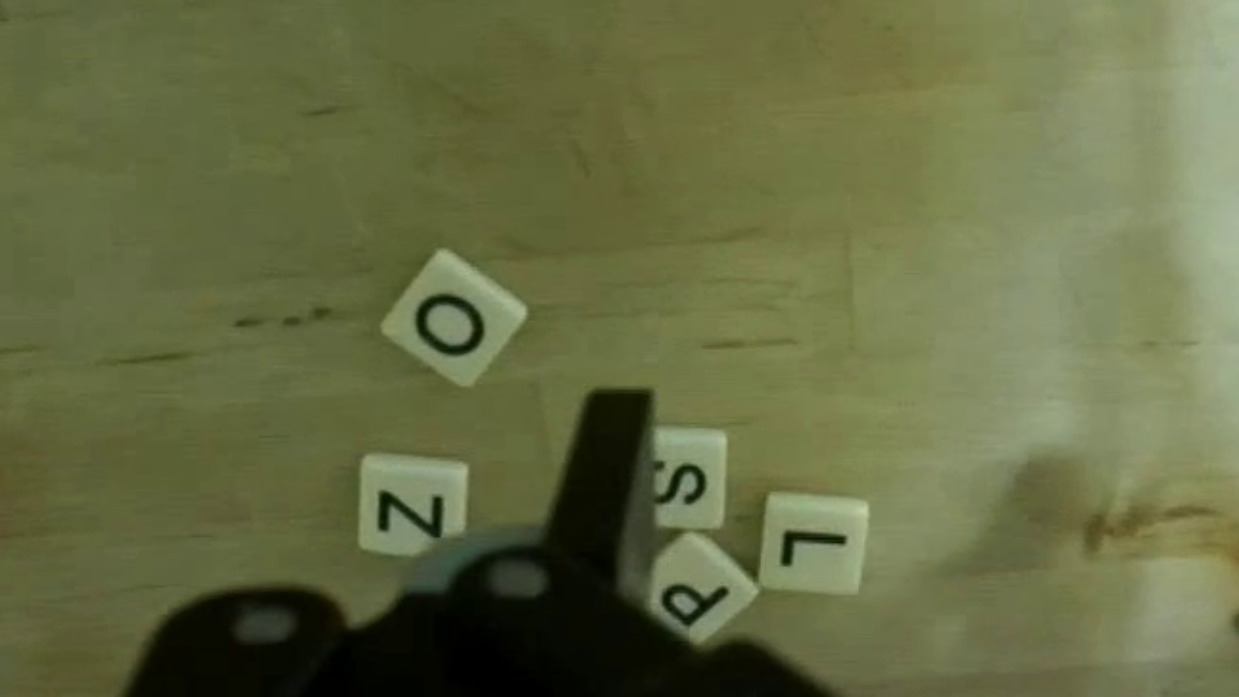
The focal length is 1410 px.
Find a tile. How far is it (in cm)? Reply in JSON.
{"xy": [815, 534], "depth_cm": 25.7}
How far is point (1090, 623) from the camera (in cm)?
26.7
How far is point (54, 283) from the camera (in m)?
0.241
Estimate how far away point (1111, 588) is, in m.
0.264
